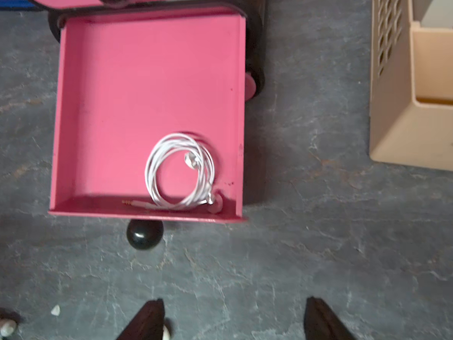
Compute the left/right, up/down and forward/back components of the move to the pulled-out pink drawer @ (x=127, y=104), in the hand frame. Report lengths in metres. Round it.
0.10 m to the left, 0.03 m up and 0.19 m forward
